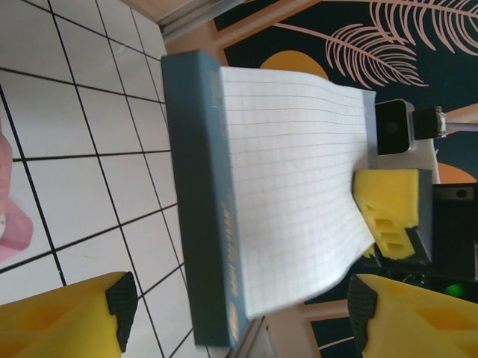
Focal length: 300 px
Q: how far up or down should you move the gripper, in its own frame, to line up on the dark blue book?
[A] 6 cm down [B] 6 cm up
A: [B] 6 cm up
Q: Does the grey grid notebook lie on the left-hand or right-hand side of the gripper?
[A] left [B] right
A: [B] right
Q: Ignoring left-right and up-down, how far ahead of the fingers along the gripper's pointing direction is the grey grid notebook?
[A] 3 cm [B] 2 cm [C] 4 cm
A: [C] 4 cm
